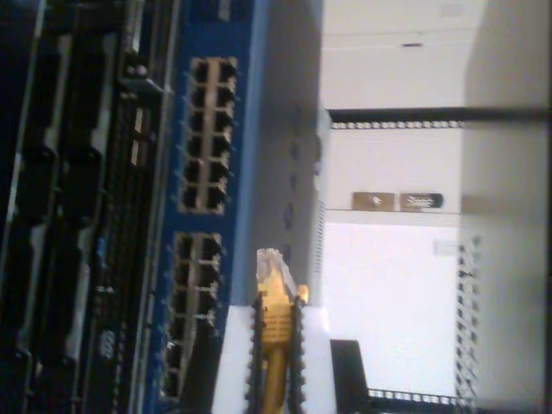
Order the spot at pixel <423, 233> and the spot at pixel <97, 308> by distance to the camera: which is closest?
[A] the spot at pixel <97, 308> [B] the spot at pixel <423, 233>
[A]
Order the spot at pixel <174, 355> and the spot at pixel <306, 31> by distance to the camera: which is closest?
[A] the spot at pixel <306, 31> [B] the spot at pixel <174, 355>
[B]
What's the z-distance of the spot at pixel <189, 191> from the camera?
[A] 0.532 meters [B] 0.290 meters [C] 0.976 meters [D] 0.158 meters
[B]
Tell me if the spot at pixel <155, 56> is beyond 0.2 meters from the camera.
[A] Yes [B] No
[A]
